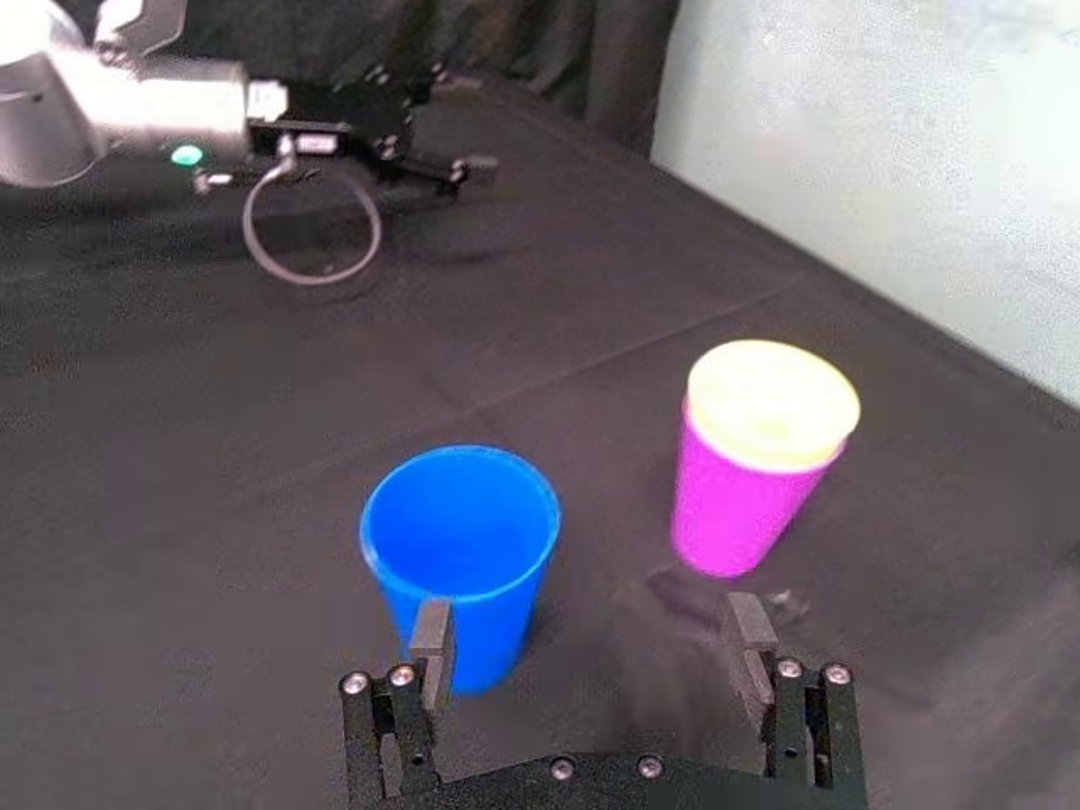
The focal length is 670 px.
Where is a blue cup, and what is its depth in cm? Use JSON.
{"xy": [459, 527], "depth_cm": 26.5}
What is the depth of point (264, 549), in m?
0.30
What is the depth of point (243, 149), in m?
0.39
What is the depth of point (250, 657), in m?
0.26
